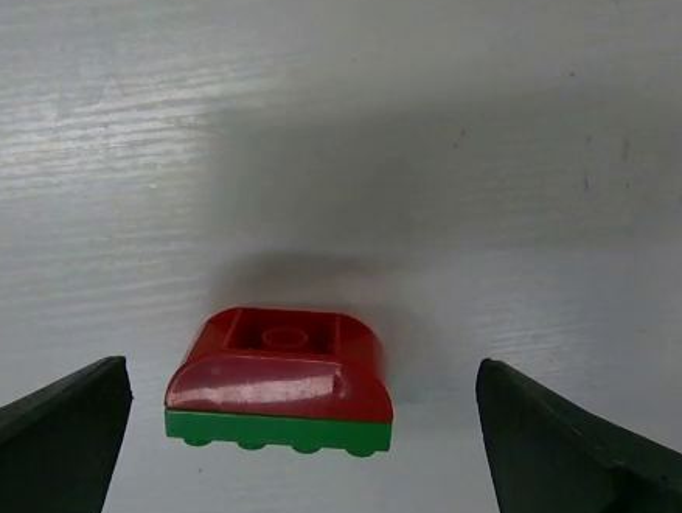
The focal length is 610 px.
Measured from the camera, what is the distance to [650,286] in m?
0.187

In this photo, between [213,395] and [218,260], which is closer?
[213,395]

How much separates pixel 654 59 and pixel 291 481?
0.171m

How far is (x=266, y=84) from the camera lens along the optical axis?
0.561ft

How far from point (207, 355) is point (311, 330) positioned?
1.31 inches

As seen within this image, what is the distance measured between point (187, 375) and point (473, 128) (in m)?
0.104

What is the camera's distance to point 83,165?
17.7 cm

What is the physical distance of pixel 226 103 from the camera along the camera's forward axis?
6.78 inches

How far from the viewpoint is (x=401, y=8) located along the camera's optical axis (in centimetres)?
16.5

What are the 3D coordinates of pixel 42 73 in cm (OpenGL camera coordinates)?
(-8.3, 5.1, -17.0)

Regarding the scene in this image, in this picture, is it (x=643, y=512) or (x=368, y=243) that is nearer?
(x=643, y=512)

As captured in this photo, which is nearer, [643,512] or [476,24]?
[643,512]

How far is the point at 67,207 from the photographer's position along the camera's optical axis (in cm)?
18.1

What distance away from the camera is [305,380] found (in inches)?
6.32

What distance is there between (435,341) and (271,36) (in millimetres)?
102

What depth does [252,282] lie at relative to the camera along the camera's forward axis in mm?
187

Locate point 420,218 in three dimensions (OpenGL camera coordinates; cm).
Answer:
(2.3, 1.1, -18.2)

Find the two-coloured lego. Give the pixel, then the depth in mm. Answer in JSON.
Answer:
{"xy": [280, 383], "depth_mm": 161}
